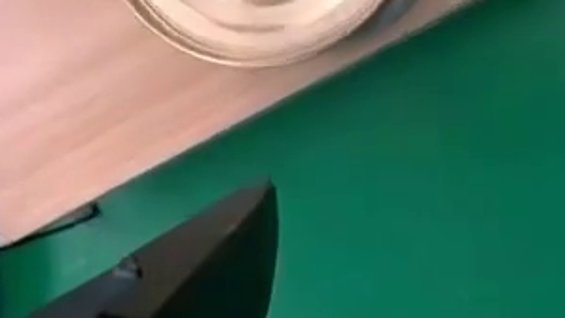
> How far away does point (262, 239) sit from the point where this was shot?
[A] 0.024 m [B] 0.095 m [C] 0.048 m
[B]
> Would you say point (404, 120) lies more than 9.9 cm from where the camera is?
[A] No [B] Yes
[B]
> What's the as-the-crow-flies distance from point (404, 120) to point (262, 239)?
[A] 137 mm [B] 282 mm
[A]
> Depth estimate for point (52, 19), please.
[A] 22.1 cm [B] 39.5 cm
[A]
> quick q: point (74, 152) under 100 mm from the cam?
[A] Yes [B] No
[B]
